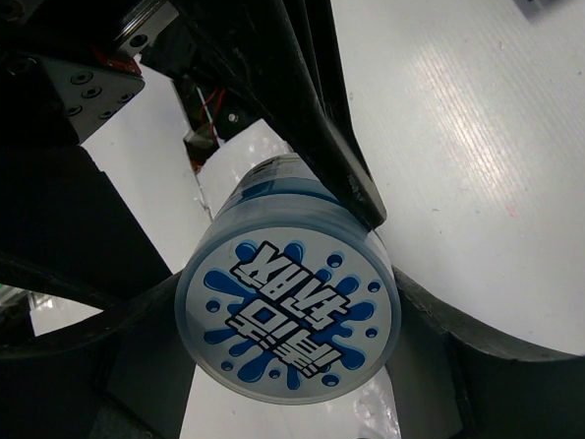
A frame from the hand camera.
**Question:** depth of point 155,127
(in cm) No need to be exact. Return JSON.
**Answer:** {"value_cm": 59}

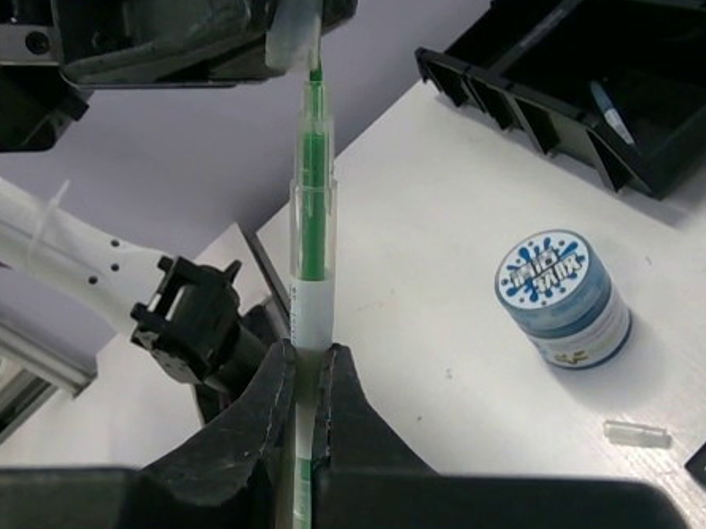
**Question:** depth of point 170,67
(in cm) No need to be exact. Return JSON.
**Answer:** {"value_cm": 14}

